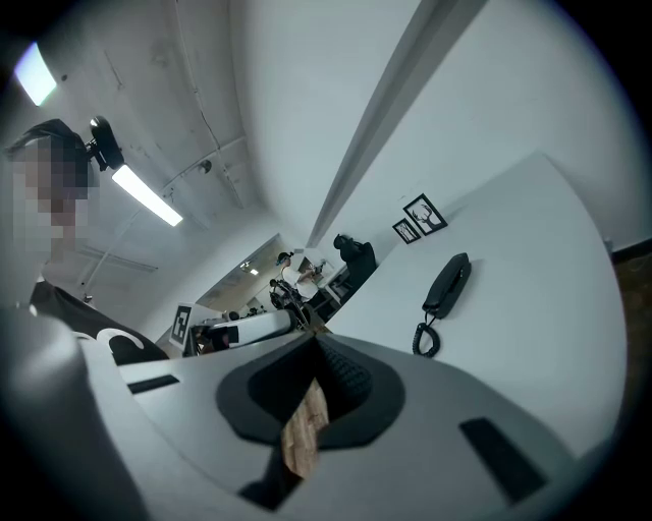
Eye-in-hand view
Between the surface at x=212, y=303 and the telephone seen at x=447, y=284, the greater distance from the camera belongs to the surface at x=212, y=303.
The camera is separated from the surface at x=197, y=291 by 2.49m.
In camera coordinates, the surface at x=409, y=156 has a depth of 0.75m.
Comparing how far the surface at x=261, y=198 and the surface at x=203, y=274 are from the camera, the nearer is the surface at x=203, y=274.
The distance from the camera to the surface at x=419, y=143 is 0.65m.
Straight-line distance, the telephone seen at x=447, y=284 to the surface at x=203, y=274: 3.50m.
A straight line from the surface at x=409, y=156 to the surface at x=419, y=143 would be 0.10m long.
